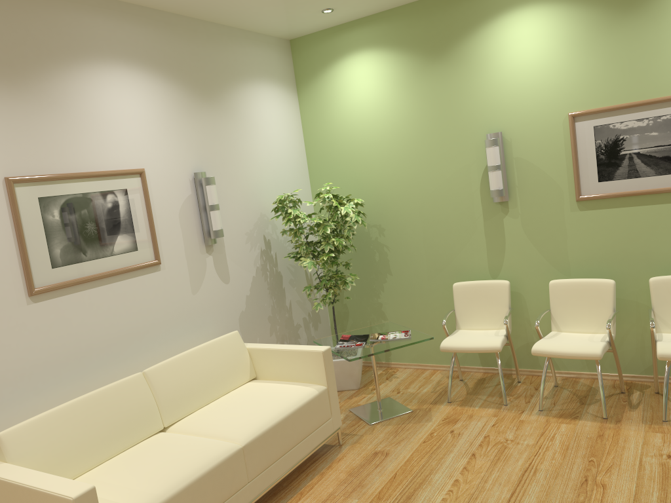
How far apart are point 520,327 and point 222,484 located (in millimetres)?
2991

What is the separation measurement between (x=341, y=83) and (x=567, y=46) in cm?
203

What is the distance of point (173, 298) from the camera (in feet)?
14.2

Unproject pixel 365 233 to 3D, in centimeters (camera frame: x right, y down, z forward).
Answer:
(30, -18, 570)

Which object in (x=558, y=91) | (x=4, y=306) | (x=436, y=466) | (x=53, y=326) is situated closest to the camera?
(x=4, y=306)

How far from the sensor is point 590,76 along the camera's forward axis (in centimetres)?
445

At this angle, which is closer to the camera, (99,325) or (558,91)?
(99,325)

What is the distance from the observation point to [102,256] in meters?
3.82

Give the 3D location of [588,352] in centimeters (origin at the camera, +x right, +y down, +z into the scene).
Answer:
(177, 70, 405)

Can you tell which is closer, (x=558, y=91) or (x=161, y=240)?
(x=161, y=240)

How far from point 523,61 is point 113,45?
123 inches

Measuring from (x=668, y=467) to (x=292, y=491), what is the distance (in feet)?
7.34

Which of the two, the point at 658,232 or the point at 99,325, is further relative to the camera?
the point at 658,232

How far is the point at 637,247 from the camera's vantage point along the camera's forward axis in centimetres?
449

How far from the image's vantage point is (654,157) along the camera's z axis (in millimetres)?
4321

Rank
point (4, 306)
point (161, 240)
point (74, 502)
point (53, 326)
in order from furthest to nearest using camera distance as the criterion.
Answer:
1. point (161, 240)
2. point (53, 326)
3. point (4, 306)
4. point (74, 502)

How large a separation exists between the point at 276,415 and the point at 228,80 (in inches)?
113

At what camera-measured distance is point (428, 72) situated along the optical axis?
16.7ft

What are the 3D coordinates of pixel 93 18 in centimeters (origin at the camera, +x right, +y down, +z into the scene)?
(-161, -155, 387)

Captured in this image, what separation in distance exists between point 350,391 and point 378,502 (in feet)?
6.20

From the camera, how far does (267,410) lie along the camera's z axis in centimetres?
371

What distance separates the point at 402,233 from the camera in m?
5.50

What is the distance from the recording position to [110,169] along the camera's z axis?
3.92 m
